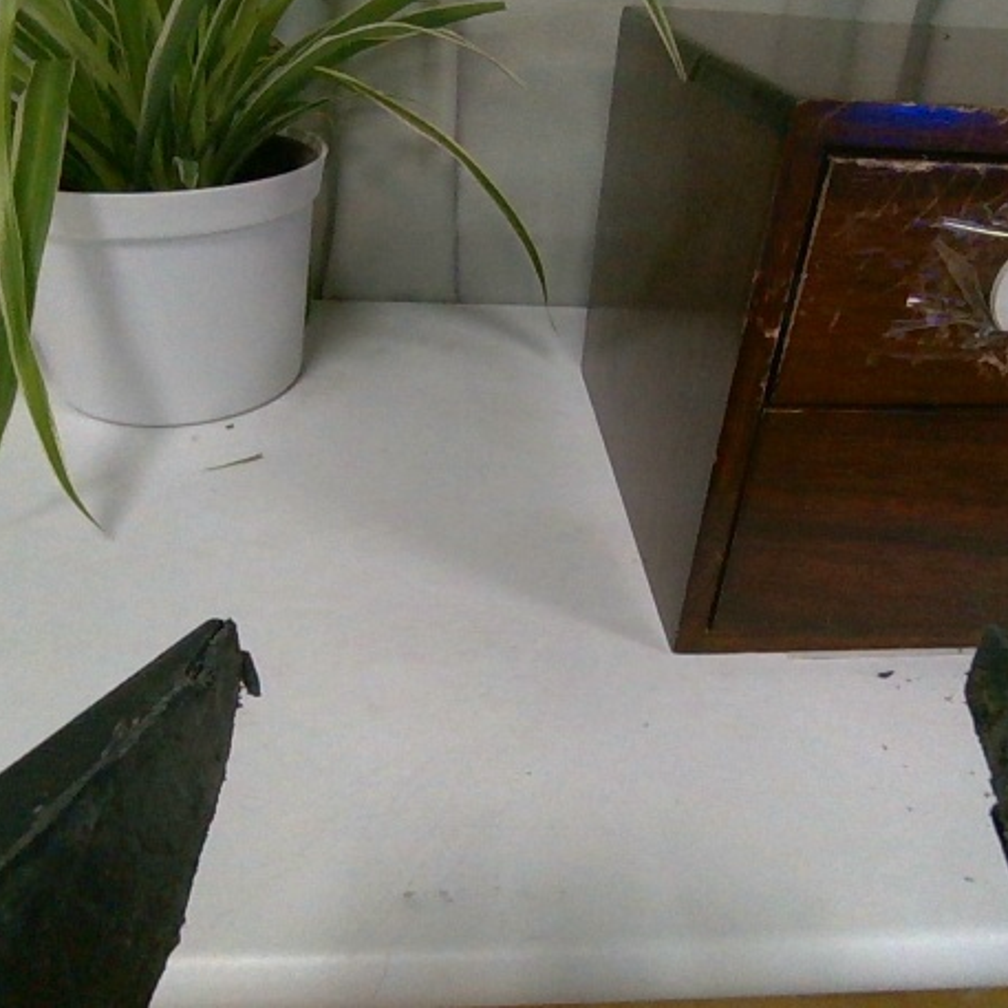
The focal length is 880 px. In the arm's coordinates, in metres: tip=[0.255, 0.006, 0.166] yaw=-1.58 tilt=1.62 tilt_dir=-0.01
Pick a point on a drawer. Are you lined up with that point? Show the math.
Drawer: at (909, 245)
Going straight down, the gripper lands: below the picture
Error right in the picture: about 0.102 m
Error up in the picture: about 0.172 m
Picture right, in the arm's axes = (cos(yaw), sin(yaw)) = (cos(-1.58), sin(-1.58)) = (-0.009, -1.000)
Picture up, in the arm's axes = (-sin(yaw), cos(yaw)) = (1.000, -0.009)
Move = error right * picture right + error up * picture up = 0.102 * (-0.009, -1.000) + 0.172 * (1.000, -0.009) = (0.171, -0.104) m
New position = tip + move = (0.255, 0.006) + (0.171, -0.104) = (0.426, -0.098) m
Distance to move = sqrt(0.171^2 + (-0.104)^2) = 0.200 m
Lined up (within 0.02 m)? 0.200 >= 0.02, so no
